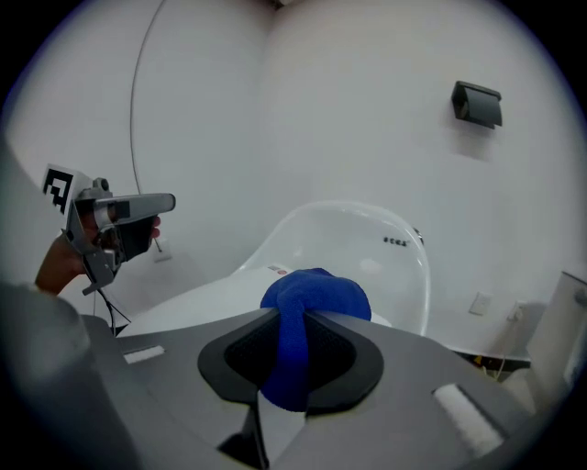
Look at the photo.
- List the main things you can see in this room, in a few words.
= Bathtub, blue cloth, grippers, wall-mounted holder, outlets
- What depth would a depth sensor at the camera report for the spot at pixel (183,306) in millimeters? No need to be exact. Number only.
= 206
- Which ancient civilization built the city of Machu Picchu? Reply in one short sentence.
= Machu Picchu was built by the Inca.
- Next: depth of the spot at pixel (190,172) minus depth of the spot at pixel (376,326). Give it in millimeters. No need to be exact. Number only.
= 484
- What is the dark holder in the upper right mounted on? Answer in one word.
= Wall
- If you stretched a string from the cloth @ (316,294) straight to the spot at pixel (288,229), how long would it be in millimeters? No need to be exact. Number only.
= 290
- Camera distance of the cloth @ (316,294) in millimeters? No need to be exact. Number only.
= 105
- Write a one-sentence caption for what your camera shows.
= A gripper holds a blue cloth in front of a white bathtub while a hand holds another gripper at the left.
